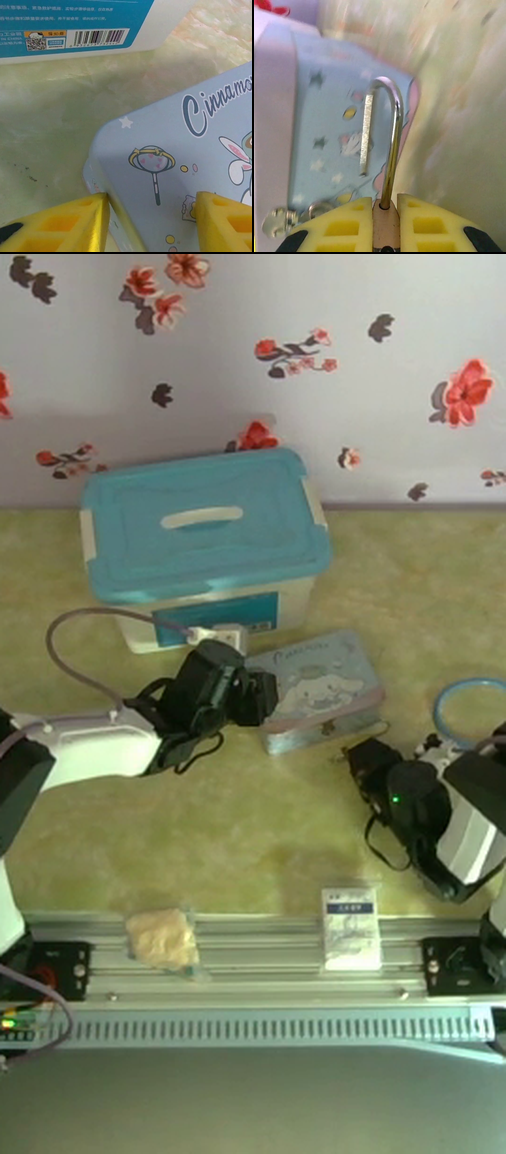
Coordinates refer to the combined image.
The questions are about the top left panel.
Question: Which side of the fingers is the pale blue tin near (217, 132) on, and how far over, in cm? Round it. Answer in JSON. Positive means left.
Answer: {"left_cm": -4}

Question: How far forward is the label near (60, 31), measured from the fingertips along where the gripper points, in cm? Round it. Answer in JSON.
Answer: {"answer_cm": 8}

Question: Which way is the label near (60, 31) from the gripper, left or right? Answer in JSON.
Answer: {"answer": "left"}

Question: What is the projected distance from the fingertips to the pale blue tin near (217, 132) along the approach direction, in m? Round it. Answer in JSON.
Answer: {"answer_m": 0.03}

